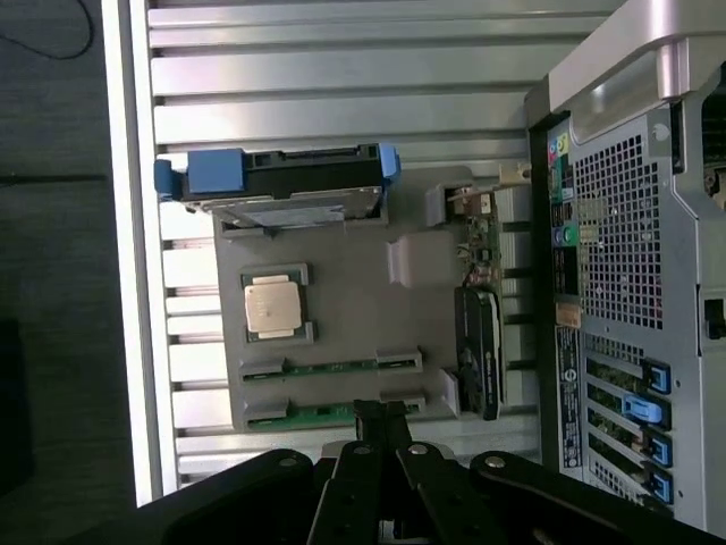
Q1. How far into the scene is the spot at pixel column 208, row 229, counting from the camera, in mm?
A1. 374

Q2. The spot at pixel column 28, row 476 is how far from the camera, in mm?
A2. 1216

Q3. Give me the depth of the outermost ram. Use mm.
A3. 360

